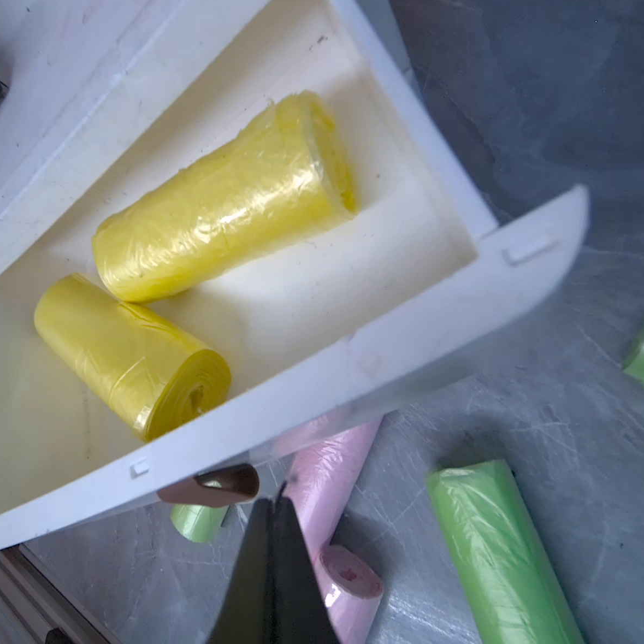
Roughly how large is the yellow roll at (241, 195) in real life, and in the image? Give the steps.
Physical span: about 12.8 cm
Edges: (97, 268), (341, 146)
Apparent span = sqrt((341 - 97)^2 + (268 - 146)^2) = 273 px
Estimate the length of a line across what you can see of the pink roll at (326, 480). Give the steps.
Physical span: about 4.7 cm
Edges: (291, 466), (351, 491)
Apparent span = sqrt((351 - 291)^2 + (491 - 466)^2) = 65 px
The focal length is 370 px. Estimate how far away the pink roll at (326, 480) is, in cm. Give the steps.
Distance from the camera = focal length * physical span / apparent span = 370 * 4.7 / 65 = 26.8 cm
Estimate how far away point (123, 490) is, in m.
0.124
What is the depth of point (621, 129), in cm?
24.9
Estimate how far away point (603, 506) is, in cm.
21.5
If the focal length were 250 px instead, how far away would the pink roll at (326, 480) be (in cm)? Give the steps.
Distance from the camera = focal length * physical span / apparent span = 250 * 4.7 / 65 = 18.1 cm
